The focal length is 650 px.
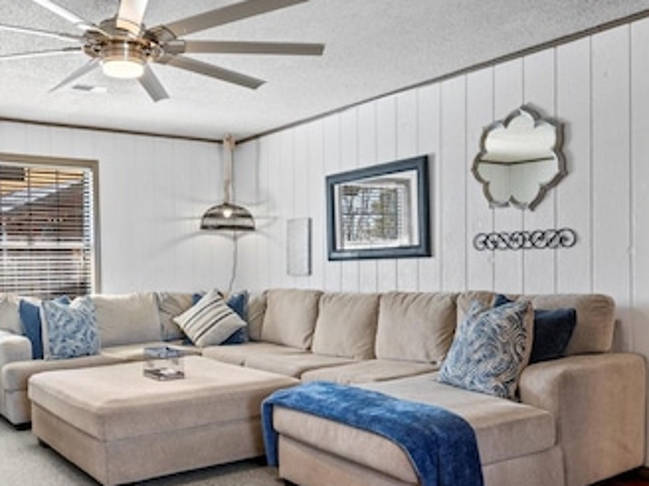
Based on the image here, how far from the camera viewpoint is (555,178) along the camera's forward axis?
4.21 metres

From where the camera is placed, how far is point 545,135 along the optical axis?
4.28 m

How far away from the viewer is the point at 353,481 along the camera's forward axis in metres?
3.00

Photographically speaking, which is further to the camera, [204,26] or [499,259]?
[499,259]

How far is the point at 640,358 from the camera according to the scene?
12.3 feet

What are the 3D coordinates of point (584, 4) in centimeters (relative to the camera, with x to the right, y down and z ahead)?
(131, -123, 367)

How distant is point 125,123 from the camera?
585cm

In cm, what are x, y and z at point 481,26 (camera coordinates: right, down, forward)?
(85, -121, 388)

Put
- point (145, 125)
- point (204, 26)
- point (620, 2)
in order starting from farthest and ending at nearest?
1. point (145, 125)
2. point (620, 2)
3. point (204, 26)

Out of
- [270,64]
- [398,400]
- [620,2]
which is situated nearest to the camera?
[398,400]

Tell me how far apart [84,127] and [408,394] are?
4126 millimetres

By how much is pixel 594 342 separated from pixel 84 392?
9.19 ft

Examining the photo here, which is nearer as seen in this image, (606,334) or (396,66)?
(606,334)

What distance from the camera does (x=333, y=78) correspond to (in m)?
4.75

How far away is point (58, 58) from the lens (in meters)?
3.79

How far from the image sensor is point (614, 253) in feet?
13.0

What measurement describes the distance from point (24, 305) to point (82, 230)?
1228 millimetres

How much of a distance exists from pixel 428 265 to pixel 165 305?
2.43m

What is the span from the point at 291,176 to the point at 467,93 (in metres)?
2.07

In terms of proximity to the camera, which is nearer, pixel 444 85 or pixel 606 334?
pixel 606 334

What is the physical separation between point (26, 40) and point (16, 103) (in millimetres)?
1555

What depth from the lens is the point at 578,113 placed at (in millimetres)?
4154

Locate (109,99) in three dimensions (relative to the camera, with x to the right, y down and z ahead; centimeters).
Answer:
(-170, -113, 498)
